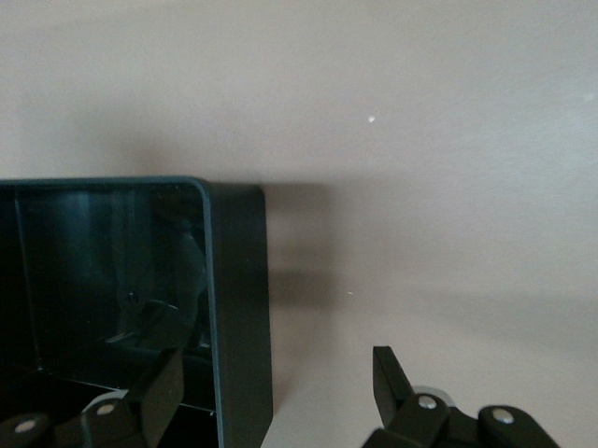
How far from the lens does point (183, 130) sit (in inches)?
12.64

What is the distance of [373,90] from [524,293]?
0.592 feet

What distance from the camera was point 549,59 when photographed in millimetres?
227

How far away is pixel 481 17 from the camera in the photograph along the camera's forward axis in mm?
236

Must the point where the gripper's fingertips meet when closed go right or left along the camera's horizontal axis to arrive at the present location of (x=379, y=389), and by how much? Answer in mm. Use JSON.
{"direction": "right", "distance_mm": 41}

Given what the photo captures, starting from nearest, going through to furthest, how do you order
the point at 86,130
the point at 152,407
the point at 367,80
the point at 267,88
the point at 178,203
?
1. the point at 152,407
2. the point at 367,80
3. the point at 267,88
4. the point at 178,203
5. the point at 86,130

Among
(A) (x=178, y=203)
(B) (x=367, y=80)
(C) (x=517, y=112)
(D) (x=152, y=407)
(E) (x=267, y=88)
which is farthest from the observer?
(A) (x=178, y=203)

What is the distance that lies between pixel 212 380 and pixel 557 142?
1.126 feet

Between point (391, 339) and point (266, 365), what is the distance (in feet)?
0.364

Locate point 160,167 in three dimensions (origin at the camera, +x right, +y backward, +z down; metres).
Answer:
(-0.131, -0.335, -0.054)

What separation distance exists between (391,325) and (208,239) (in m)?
0.163

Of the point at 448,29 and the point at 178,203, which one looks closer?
the point at 448,29

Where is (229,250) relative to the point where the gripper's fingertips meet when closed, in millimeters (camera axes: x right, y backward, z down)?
(-36, -70, -44)

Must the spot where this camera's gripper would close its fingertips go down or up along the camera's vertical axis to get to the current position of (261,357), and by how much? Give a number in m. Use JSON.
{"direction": "down", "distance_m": 0.050}

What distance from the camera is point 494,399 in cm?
26.8

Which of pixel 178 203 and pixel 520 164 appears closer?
pixel 520 164

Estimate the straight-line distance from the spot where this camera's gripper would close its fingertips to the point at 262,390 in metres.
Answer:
0.162

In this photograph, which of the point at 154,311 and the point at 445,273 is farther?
the point at 154,311

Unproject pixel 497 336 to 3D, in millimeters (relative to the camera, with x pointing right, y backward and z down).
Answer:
(143, -261, 81)

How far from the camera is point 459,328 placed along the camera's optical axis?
0.269 m

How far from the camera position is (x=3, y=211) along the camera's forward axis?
1.262ft

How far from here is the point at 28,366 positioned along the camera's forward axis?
41.9 centimetres

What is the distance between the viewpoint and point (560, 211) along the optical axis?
23.7 cm

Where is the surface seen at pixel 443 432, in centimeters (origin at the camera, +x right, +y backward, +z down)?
(3.8, -9.7, 5.6)

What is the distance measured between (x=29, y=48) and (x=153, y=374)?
404 mm

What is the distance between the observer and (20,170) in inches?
15.58

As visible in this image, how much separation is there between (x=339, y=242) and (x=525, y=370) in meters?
0.163
